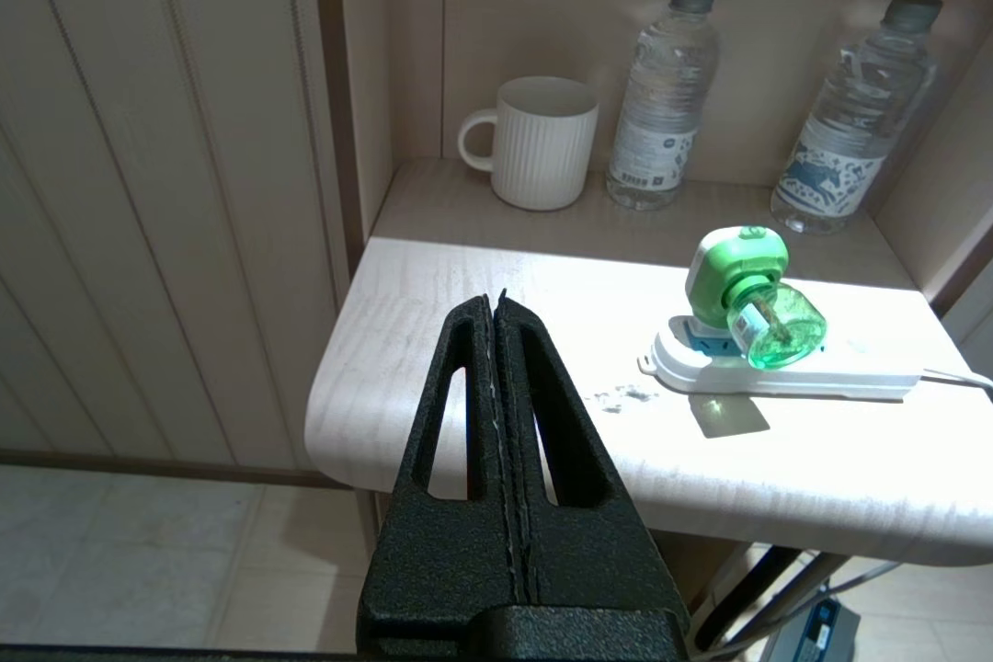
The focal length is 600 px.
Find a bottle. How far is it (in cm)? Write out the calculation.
Position in the image: (876, 84)
Edge pixels: (821, 89), (899, 133)
Span in the image = √((899 − 821)² + (133 − 89)²) = 90 px
Real span ≈ 6.8 cm
Depth = focal length × real span ÷ span in the image = 600 × 6.8 ÷ 90 = 45.3 cm
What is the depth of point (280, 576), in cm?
104.2
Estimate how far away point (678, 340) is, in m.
0.40
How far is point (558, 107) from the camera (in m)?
0.54
